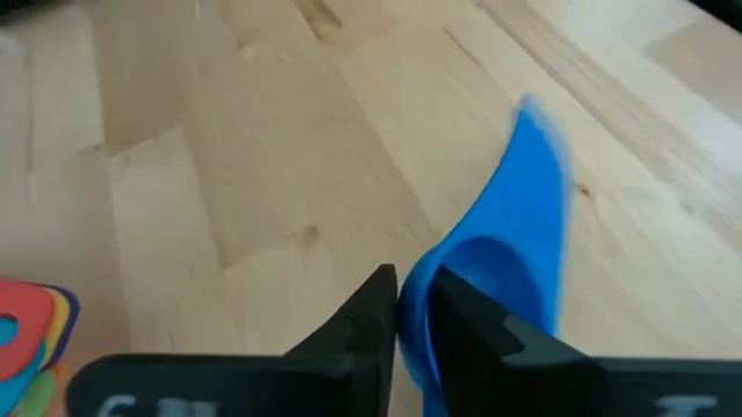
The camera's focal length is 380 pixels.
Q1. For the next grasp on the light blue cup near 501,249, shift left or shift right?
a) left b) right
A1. b

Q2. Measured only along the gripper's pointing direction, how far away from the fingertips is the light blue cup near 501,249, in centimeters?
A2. 0.6 cm

